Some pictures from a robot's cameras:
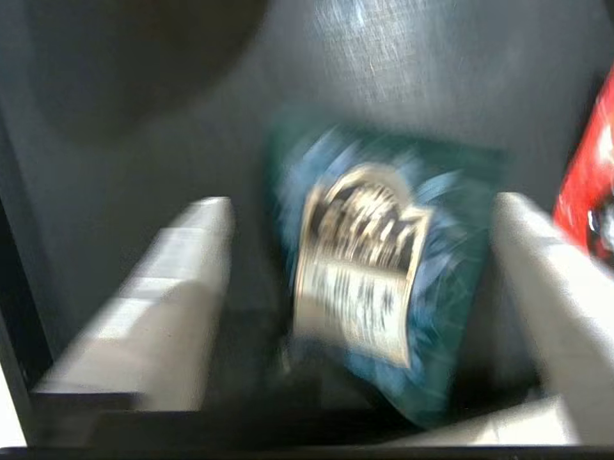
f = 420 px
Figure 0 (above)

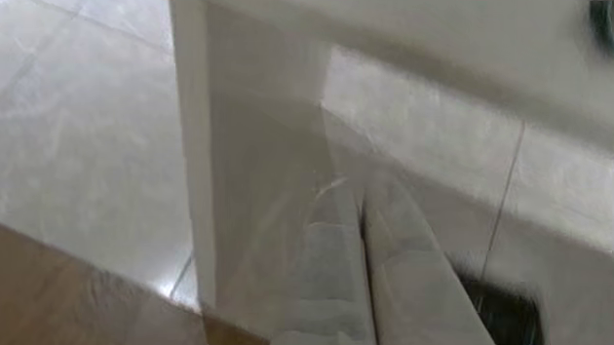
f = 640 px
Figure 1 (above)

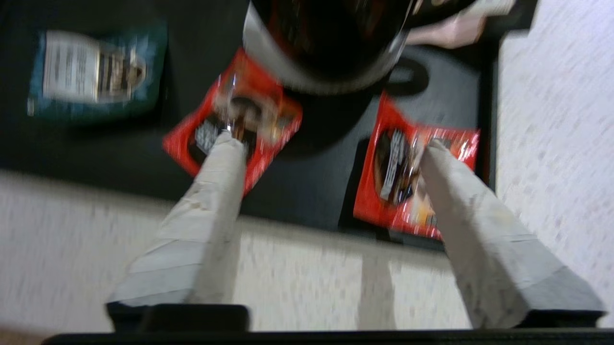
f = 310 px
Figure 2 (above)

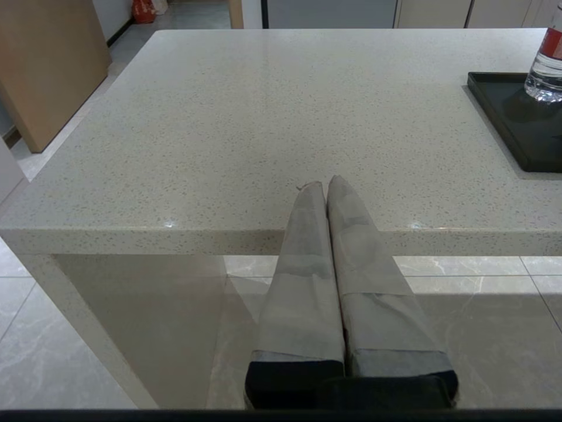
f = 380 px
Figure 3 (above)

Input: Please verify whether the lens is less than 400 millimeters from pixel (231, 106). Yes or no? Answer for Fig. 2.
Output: Yes
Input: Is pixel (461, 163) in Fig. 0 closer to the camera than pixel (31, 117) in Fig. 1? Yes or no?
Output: Yes
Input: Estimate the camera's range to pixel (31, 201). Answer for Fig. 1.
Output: 1471 millimeters
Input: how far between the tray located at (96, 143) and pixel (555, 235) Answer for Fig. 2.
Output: 280 millimeters
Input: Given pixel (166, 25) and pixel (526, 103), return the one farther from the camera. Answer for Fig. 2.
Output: Pixel (166, 25)
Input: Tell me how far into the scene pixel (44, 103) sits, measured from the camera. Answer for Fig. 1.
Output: 1614 millimeters
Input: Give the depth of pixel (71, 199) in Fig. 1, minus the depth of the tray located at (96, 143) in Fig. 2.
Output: 1282 millimeters
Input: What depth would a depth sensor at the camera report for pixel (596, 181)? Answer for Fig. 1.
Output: 1579 millimeters
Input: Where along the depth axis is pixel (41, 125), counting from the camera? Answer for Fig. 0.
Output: 140 millimeters
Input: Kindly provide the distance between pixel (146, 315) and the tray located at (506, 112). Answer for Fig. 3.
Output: 648 millimeters
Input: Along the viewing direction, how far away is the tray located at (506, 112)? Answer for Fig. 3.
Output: 529 millimeters
